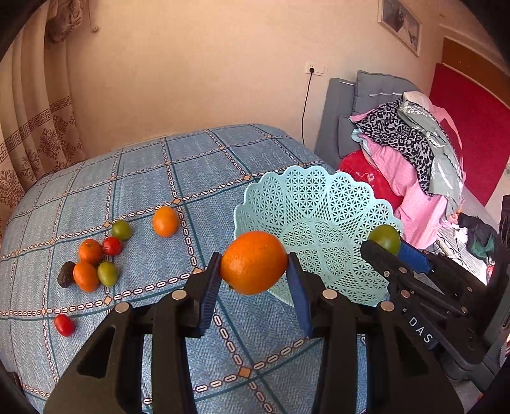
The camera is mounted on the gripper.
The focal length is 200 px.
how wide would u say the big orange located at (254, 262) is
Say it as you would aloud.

four centimetres

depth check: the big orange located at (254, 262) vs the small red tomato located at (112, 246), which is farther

the small red tomato

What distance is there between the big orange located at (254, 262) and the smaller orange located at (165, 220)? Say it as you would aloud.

seventeen centimetres

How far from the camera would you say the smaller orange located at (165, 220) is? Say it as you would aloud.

twenty-four centimetres

